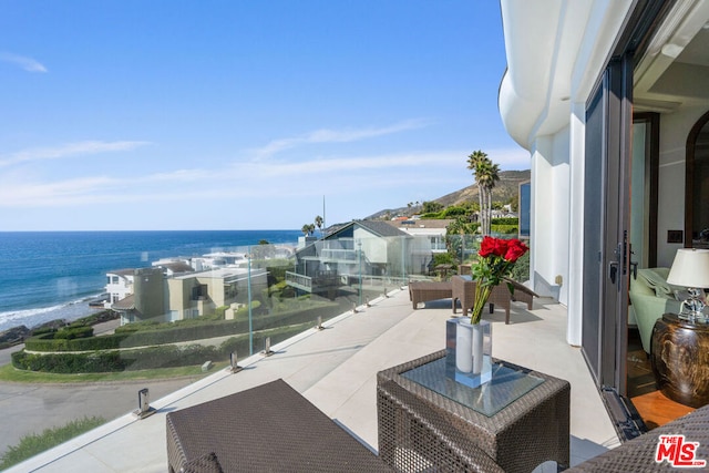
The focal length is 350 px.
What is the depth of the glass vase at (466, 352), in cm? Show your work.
Opposite edges: (468, 317), (470, 388)
Physical size ≈ 35.1 cm
Apparent size = √((470 - 468)² + (388 - 317)²) = 71 px
Distance = focal length · physical size / apparent size = 350 · 35.1 / 71 = 173.0 cm
